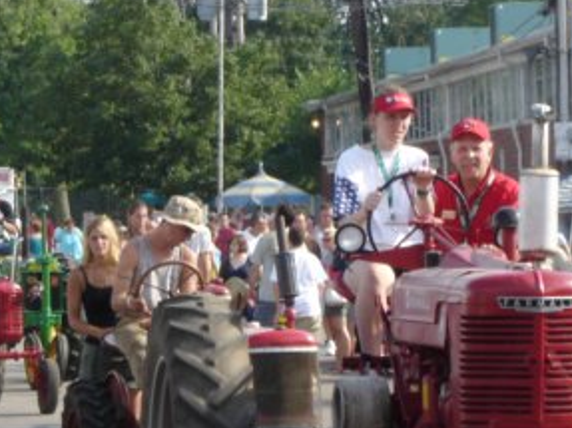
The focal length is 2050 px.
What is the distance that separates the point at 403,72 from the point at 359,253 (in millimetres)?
59317

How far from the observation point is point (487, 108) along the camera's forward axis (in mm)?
54531

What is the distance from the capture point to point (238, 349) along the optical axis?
26.0ft

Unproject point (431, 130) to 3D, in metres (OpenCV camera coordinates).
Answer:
(4.42, -2.54, 62.13)

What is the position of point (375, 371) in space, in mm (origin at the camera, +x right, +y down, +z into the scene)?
(354, 622, 8087)

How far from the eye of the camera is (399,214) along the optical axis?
7983mm

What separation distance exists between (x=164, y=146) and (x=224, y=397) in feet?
140

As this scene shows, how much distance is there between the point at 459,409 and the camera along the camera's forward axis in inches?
265

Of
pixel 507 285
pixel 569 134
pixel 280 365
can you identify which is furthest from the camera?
pixel 569 134

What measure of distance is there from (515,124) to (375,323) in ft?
141

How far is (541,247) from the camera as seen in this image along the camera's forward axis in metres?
6.76

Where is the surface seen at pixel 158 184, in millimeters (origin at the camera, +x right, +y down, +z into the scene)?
(-3150, -739, 50696)

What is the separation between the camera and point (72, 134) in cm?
5058

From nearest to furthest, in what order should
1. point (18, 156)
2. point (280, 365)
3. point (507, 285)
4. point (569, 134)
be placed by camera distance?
1. point (507, 285)
2. point (280, 365)
3. point (569, 134)
4. point (18, 156)

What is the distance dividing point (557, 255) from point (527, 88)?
4383 cm

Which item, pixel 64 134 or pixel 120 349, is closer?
pixel 120 349

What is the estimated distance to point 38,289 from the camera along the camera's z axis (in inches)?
907

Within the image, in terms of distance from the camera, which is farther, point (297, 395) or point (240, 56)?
point (240, 56)

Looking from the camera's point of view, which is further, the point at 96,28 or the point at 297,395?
the point at 96,28

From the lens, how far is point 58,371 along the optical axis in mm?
20323

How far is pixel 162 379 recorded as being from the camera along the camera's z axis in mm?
8447

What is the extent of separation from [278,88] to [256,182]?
3459 mm

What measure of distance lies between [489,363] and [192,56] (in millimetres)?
43617
